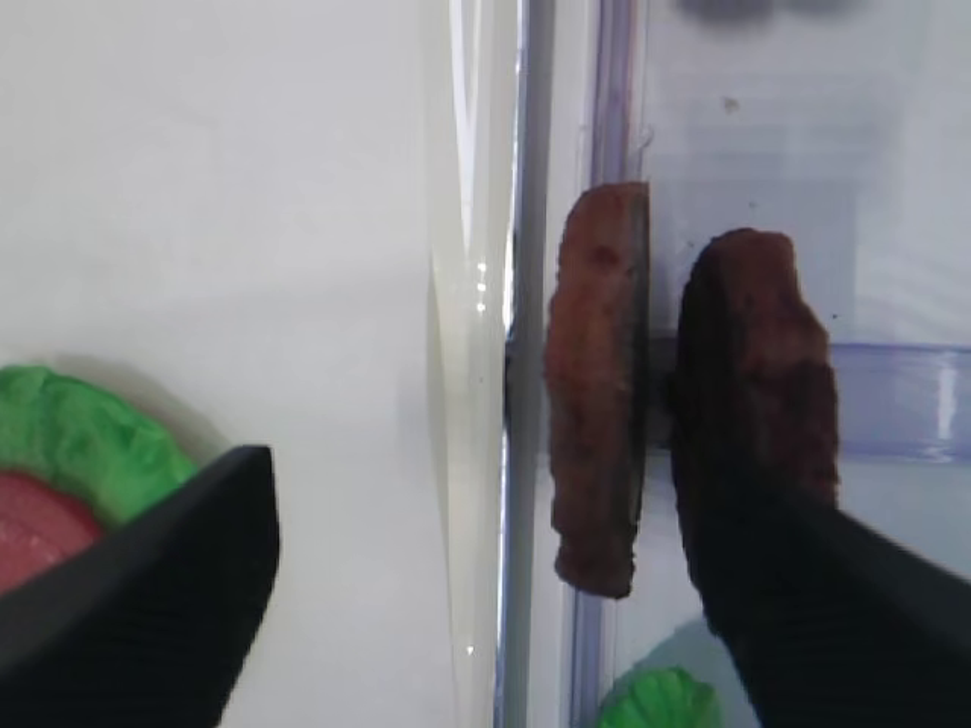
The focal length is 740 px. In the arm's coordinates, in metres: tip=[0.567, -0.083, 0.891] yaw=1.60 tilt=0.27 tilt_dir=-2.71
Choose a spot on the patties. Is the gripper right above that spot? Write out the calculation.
Patties: pixel (600, 426)
Where the gripper would land: (522, 378)
Gap right in the picture ≈ 0.019 m
Gap up in the picture ≈ 0.008 m (measured parallel to the ground, though from here the point appears below the landing spot)
Picture right, in the arm's axes = (cos(yaw), sin(yaw)) = (cos(1.60), sin(1.60)) = (-0.029, 1.000)
Picture up, in the arm's axes = (-sin(yaw), cos(yaw)) = (-1.000, -0.029)
Move = gap right × picture right + gap up × picture up = 0.019 × (-0.029, 1.000) + 0.008 × (-1.000, -0.029) = (-0.009, 0.019) m
New position = tip + move = (0.567, -0.083) + (-0.009, 0.019) = (0.558, -0.064) m
Length of the move = √((-0.009)² + 0.019²) = 0.021 m
Lined up (within 0.02 m)? 0.021 ≥ 0.02, so no
